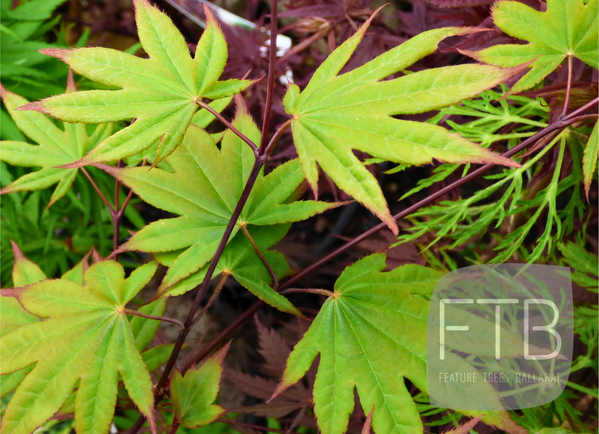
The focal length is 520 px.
Prompt: Estimate the real-world distance between the green maple leaf at 373,108 and the maroon stem at 112,209. (in centimetres) Round it.
Response: 12

Prompt: The green maple leaf at 373,108 closer than 40 cm to the lens?
Response: yes

Prompt: How far is the thin branch at 204,288 from the surface at 323,13, in centimetres? Round it.
Response: 16

Prompt: Find the depth of the surface at 71,107. (in centimetres) Round it.
Response: 16

Prompt: Work out how far the surface at 357,313 is from the surface at 391,87. (in centimetres) Round it.
Response: 8

